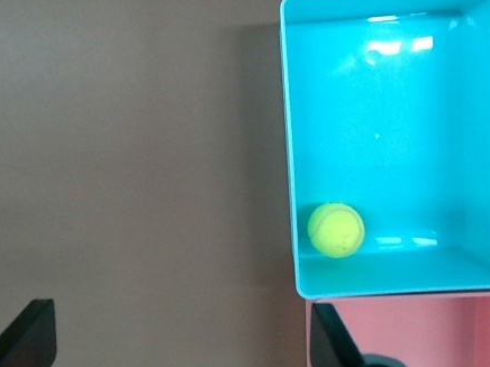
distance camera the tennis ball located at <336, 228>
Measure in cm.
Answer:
Approx. 49.1 cm
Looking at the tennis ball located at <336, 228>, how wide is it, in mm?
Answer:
Approx. 62 mm
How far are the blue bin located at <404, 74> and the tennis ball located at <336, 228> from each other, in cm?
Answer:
Approx. 21.0 cm
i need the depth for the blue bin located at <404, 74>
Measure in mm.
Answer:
Approx. 534 mm
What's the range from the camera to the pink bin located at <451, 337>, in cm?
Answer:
Approx. 56.0 cm
